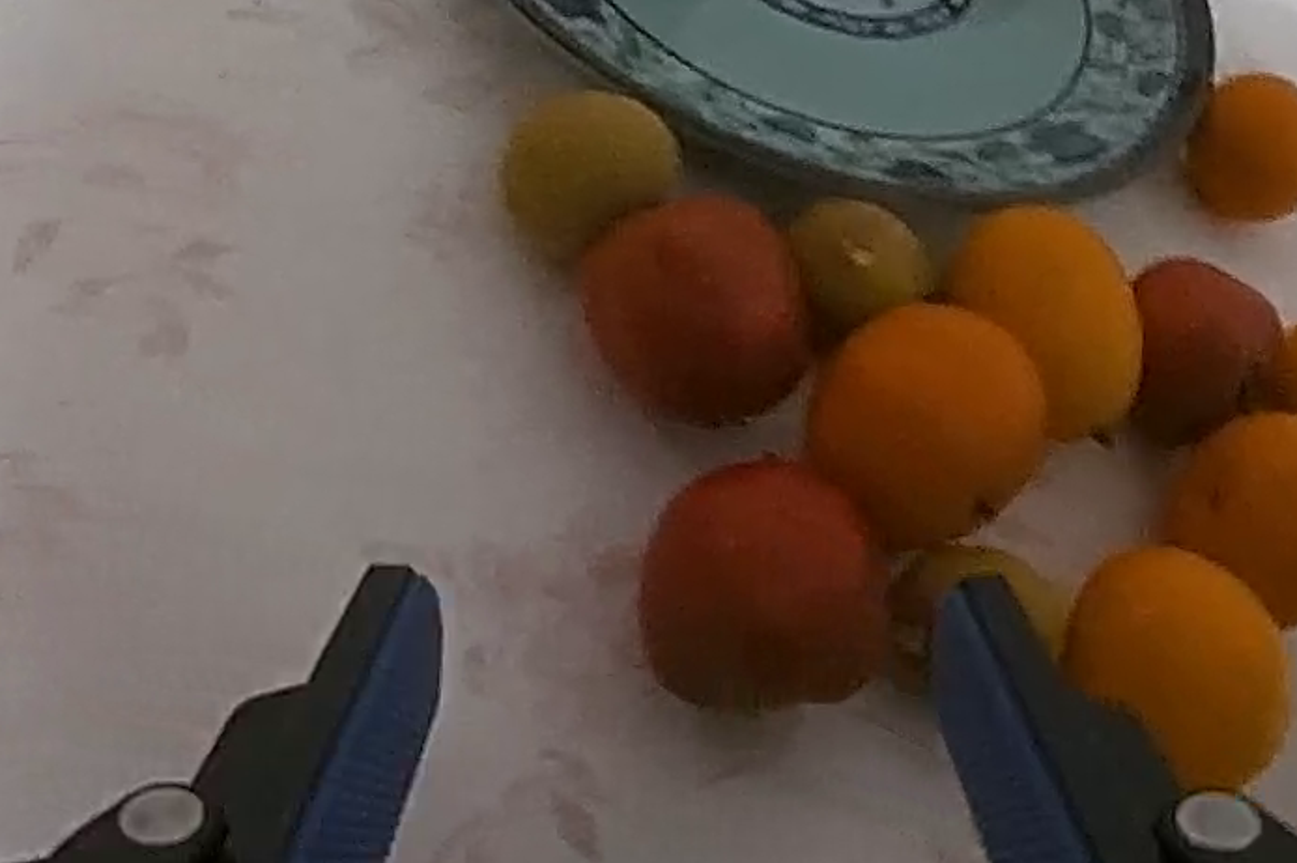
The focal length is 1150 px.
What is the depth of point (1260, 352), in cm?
17.9
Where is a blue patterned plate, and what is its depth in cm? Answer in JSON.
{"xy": [825, 32], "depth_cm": 22.1}
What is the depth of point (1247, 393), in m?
0.18
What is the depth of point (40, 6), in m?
0.18
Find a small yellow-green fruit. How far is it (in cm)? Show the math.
Location: (587, 159)
Edges: (510, 215), (656, 114)
Apparent size = √((656 - 510)² + (215 - 114)²) = 178 px
Physical size ≈ 2.7 cm
Distance = focal length · physical size / apparent size = 1150 · 2.7 / 178 = 17.4 cm
